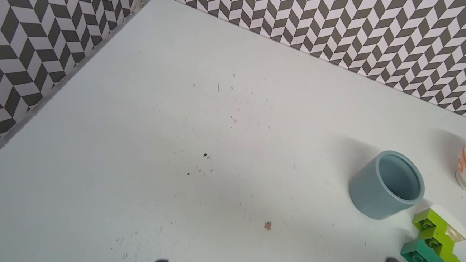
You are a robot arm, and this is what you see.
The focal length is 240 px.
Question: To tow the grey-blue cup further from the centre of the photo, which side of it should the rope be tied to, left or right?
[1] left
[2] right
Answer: 2

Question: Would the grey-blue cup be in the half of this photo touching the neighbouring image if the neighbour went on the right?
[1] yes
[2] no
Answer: 1

